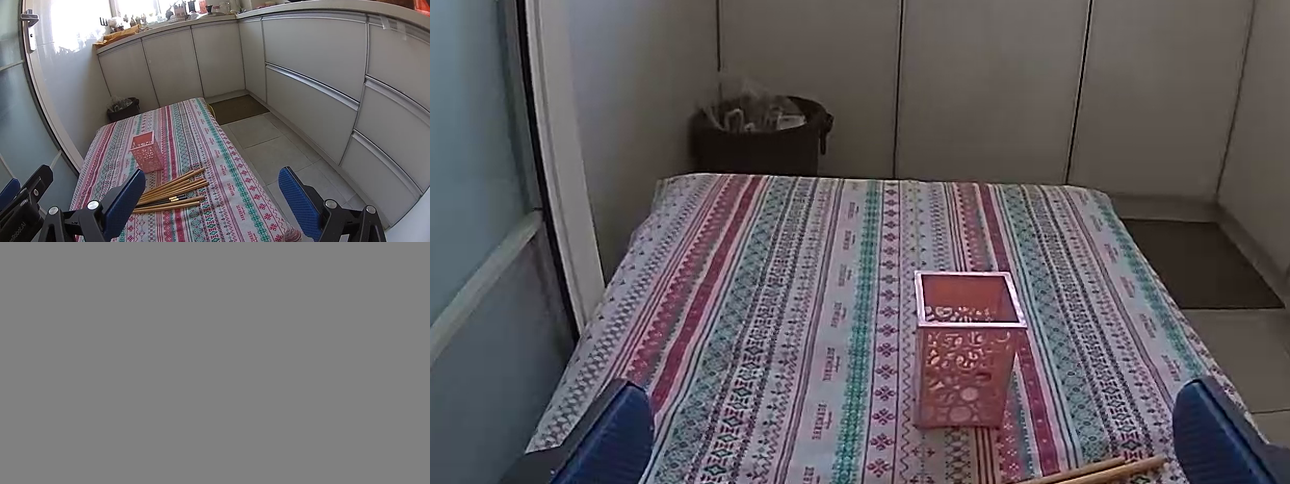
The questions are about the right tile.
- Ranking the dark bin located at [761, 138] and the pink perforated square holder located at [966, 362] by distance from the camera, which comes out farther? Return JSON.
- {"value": "dark bin"}
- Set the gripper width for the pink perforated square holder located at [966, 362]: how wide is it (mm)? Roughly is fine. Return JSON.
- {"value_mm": 77}
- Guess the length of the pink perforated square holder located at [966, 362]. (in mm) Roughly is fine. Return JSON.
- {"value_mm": 127}
